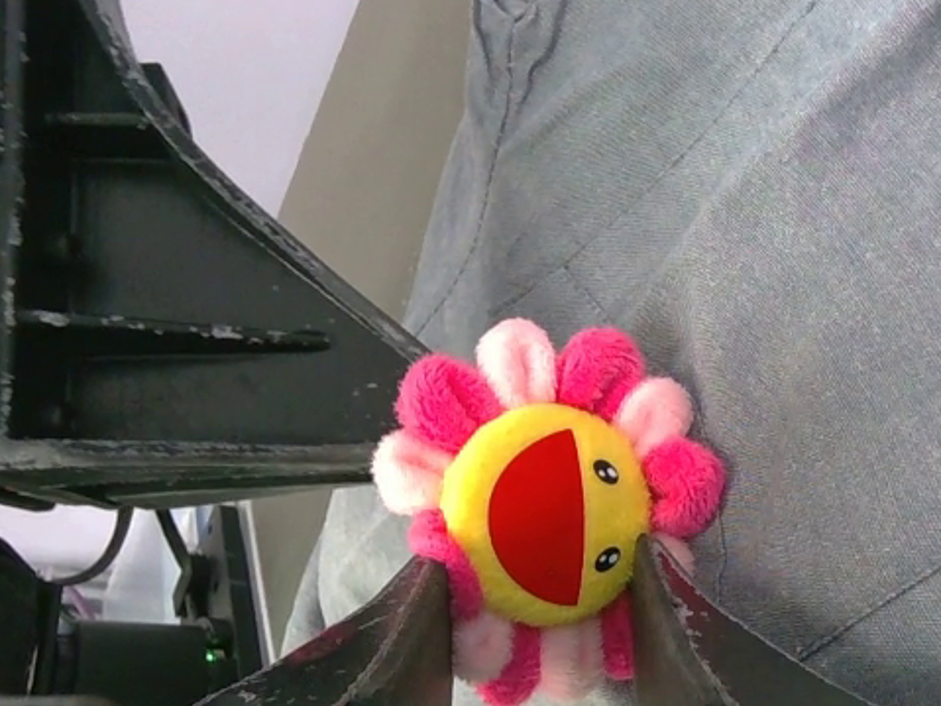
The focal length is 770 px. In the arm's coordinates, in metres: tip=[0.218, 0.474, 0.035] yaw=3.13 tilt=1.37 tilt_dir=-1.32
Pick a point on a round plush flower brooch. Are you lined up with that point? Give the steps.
Round plush flower brooch: pixel (533, 461)
Spot straight below the gripper: (550, 553)
Gap right in the image: about 0.016 m (as if seen from straight overhead; perspective puts the point's pixel left of the landing spot)
Gap up in the image: about 0.010 m
Image right, in the arm's axes = (cos(yaw), sin(yaw)) = (cos(3.13), sin(3.13)) = (-1.000, 0.012)
Image up, in the arm's axes = (-sin(yaw), cos(yaw)) = (-0.012, -1.000)
Move = gap right * image right + gap up * image up = 0.016 * (-1.000, 0.012) + 0.010 * (-0.012, -1.000) = (-0.016, -0.010) m
Goal = tip + move = (0.218, 0.474) + (-0.016, -0.010) = (0.202, 0.464) m
Distance to move = sqrt((-0.016)^2 + (-0.010)^2) = 0.019 m
Lined up (within 0.02 m)? 0.019 < 0.02, so yes
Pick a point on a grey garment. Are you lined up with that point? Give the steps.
Grey garment: pixel (881, 207)
Spot straight below the gripper: (550, 553)
Gap right in the image: about 0.068 m
Gap up in the image: about 0.047 m
Image right, in the arm's axes = (cos(yaw), sin(yaw)) = (cos(3.13), sin(3.13)) = (-1.000, 0.012)
Image up, in the arm's axes = (-sin(yaw), cos(yaw)) = (-0.012, -1.000)
Move = gap right * image right + gap up * image up = 0.068 * (-1.000, 0.012) + 0.047 * (-0.012, -1.000) = (-0.069, -0.046) m
Goal = tip + move = (0.218, 0.474) + (-0.069, -0.046) = (0.149, 0.428) m
Distance to move = sqrt((-0.069)^2 + (-0.046)^2) = 0.083 m
Lined up (within 0.02 m)? 0.083 >= 0.02, so no
